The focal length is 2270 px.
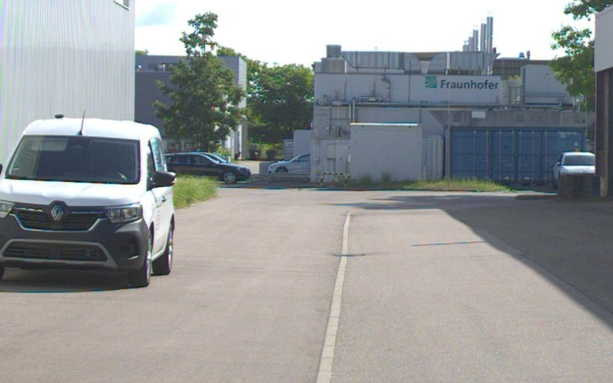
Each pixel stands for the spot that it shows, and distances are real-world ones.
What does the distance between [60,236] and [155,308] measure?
269 centimetres

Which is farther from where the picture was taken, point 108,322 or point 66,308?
point 66,308

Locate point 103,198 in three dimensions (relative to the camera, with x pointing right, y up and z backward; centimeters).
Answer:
(-212, -7, -2387)

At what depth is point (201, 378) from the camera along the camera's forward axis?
50.9 ft

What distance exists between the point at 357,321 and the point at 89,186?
182 inches

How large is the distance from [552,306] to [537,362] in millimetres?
5606

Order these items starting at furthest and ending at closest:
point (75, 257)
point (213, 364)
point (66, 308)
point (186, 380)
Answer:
point (75, 257), point (66, 308), point (213, 364), point (186, 380)

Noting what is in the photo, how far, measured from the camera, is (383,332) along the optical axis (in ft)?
64.7

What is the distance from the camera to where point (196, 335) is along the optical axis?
18726 mm

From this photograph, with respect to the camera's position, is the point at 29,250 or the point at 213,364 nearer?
the point at 213,364

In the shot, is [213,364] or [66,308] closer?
[213,364]

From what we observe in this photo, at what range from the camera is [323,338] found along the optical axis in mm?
18980

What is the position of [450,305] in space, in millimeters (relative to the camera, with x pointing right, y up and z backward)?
(1436, -1124, -22633)

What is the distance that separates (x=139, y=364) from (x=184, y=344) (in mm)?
1650

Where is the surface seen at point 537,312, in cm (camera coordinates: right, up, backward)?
(217, -113, -2136)

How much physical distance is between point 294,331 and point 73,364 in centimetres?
384

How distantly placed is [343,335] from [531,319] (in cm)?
206

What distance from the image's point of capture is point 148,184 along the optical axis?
80.4 feet

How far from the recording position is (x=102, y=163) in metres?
26.3

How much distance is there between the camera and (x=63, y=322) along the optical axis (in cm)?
1950

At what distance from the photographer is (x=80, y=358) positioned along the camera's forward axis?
1654cm

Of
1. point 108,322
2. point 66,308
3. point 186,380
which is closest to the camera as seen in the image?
point 186,380

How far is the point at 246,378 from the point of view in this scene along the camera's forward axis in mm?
15642
